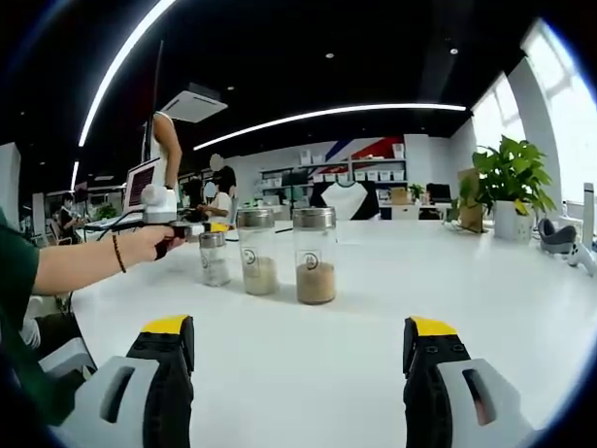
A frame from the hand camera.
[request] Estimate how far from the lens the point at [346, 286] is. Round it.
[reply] ~0.3 m.
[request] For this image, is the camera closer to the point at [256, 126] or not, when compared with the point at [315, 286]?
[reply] No.
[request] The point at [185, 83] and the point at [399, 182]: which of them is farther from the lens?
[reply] The point at [399, 182].
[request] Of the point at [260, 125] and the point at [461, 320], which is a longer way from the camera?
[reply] The point at [260, 125].
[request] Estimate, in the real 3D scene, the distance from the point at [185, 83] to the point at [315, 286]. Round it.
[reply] ~3.1 m.
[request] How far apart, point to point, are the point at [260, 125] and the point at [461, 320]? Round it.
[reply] ~4.4 m.
